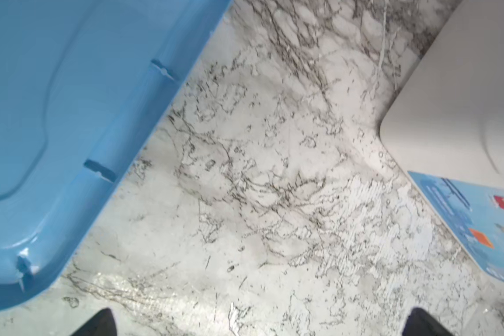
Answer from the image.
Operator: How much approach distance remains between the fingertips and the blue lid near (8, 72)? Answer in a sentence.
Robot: Counting only the direction the gripper points, the blue lid near (8, 72) is ahead of the jaw tips by 11.1 centimeters.
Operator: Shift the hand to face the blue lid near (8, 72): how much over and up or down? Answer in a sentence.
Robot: In the wrist camera view, aligning the jaws with the blue lid near (8, 72) takes a move of 14.1 centimeters left and 5.4 centimeters up.
